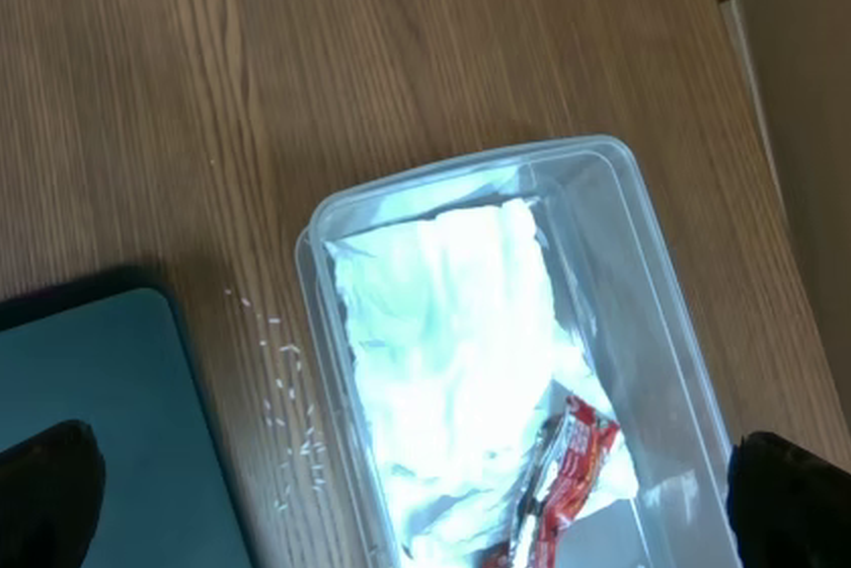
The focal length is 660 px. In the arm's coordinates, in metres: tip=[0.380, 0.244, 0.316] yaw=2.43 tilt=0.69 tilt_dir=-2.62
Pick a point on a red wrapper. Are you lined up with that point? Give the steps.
Red wrapper: pixel (564, 467)
Going straight down, the gripper lands at: (278, 378)
Error right in the image ≈ 0.156 m
Error up in the image ≈ -0.046 m
Image right, in the arm's axes = (cos(yaw), sin(yaw)) = (cos(2.43), sin(2.43)) = (-0.757, 0.653)
Image up, in the arm's axes = (-sin(yaw), cos(yaw)) = (-0.653, -0.757)
Move = error right × image right + error up × image up = 0.156 × (-0.757, 0.653) + (-0.046) × (-0.653, -0.757) = (-0.088, 0.137) m
Target = tip + move = (0.380, 0.244) + (-0.088, 0.137) = (0.292, 0.381) m
Length of the move = √((-0.088)² + 0.137²) = 0.163 m
Lined up (within 0.02 m)? 0.163 ≥ 0.02, so no
